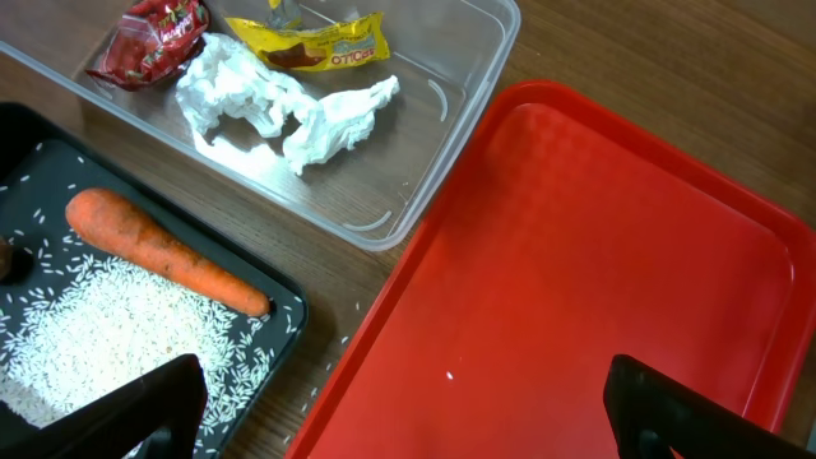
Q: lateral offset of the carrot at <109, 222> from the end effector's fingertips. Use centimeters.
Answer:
20.1 centimeters to the left
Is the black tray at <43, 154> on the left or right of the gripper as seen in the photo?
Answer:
left
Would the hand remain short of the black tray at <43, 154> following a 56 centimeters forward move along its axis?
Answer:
nope
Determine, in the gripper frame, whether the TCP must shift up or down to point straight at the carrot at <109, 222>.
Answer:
down
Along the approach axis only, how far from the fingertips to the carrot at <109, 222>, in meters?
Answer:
0.178 meters
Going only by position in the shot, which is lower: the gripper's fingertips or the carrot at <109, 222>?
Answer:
the gripper's fingertips
